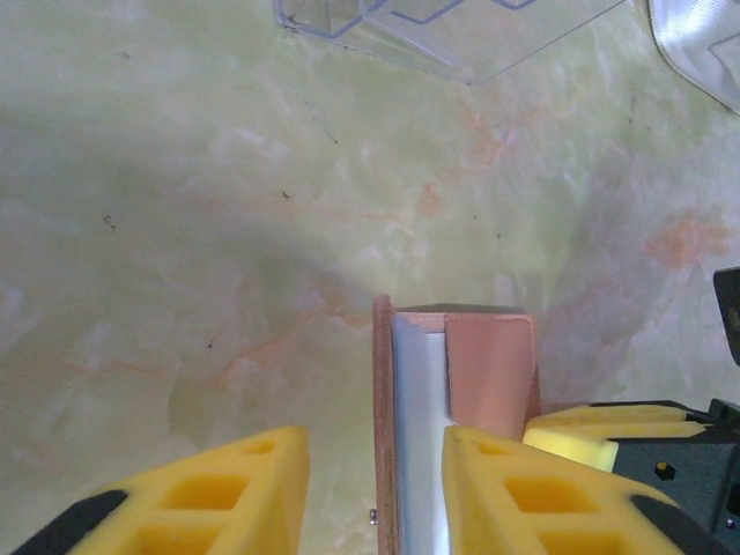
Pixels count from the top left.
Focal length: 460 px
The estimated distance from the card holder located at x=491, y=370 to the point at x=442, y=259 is 0.05 m.
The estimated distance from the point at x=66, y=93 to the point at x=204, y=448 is 0.10 m.
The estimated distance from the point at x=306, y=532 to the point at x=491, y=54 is 0.22 m.
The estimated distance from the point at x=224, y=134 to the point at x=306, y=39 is 0.05 m.
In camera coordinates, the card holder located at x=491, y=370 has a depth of 0.19 m.
